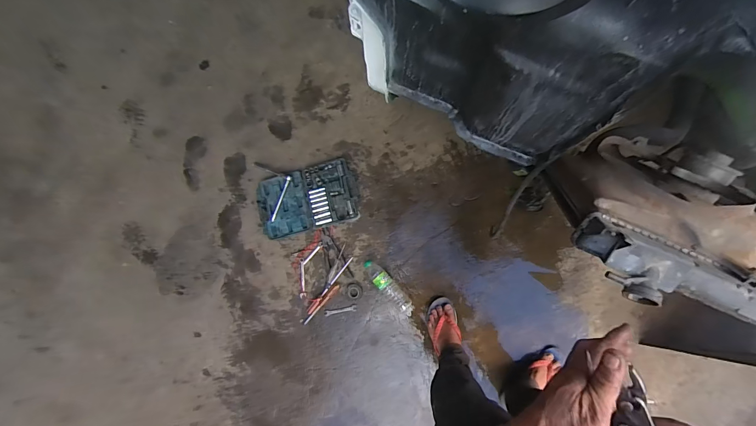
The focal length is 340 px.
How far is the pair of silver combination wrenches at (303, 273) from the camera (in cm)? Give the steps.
Opposite edges: (320, 241), (301, 298)
Physical span across the view ≈ 23.4 cm
Span in pixels = sqrt((320 - 301)^2 + (298 - 241)^2) = 60 px
Distance = focal length * physical span / span in pixels = 340 * 23.4 / 60 = 132.6 cm
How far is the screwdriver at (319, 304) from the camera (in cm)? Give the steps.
Opposite edges: (338, 284), (302, 322)
Physical span across the view ≈ 20.1 cm
Span in pixels = sqrt((338 - 302)^2 + (322 - 284)^2) = 52 px
Distance = focal length * physical span / span in pixels = 340 * 20.1 / 52 = 131.4 cm
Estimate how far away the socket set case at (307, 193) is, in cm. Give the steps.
Opposite edges: (258, 210), (356, 185)
Physical span across the view ≈ 39.5 cm
Span in pixels = sqrt((356 - 258)^2 + (210 - 185)^2) = 101 px
Distance = focal length * physical span / span in pixels = 340 * 39.5 / 101 = 133.0 cm
